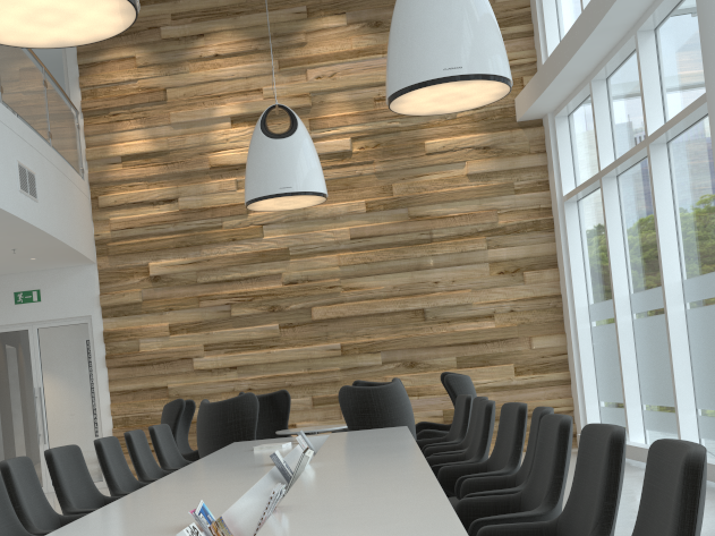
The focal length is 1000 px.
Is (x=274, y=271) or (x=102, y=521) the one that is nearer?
(x=102, y=521)

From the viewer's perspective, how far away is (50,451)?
553 cm

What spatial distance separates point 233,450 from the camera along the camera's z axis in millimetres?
7493

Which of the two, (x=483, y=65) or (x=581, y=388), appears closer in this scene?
(x=483, y=65)

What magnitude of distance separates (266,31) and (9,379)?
5969 mm

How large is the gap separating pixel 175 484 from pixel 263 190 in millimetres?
5485

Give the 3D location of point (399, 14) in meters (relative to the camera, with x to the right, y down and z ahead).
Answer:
(0.28, -1.74, 7.16)

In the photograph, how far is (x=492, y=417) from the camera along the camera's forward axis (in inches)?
246

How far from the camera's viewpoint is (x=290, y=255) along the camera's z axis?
533 inches

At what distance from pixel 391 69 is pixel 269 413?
5737 millimetres

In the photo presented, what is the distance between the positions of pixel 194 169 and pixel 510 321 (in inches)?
185

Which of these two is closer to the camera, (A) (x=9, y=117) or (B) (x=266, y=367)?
(A) (x=9, y=117)

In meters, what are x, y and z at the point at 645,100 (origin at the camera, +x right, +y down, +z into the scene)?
(2.73, -1.58, 10.02)

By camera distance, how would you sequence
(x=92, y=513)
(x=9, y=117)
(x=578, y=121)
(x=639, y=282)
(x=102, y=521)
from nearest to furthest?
1. (x=102, y=521)
2. (x=92, y=513)
3. (x=9, y=117)
4. (x=639, y=282)
5. (x=578, y=121)

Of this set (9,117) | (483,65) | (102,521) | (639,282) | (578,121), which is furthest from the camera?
(578,121)

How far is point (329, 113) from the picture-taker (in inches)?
539

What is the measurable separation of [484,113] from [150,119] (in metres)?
4.49

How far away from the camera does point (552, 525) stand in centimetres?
358

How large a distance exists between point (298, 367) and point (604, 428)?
1014 centimetres

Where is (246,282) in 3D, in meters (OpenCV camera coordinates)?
(-1.50, 0.20, 13.53)

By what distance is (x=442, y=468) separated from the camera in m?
5.98

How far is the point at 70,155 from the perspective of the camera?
12.9m

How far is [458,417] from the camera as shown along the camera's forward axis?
823 centimetres
